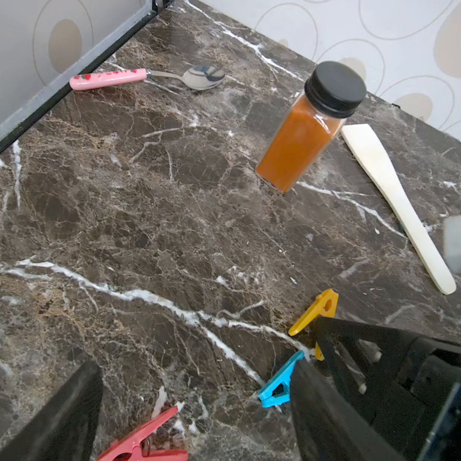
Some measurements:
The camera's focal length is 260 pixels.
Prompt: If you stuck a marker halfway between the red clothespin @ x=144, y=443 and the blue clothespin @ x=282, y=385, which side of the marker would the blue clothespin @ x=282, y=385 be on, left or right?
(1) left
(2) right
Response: 2

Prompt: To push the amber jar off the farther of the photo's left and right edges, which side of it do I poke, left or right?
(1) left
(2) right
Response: 2

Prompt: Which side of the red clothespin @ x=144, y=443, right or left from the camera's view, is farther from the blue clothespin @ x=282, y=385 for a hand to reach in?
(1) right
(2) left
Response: 2

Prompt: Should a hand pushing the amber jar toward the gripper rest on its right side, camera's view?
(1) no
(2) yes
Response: 2

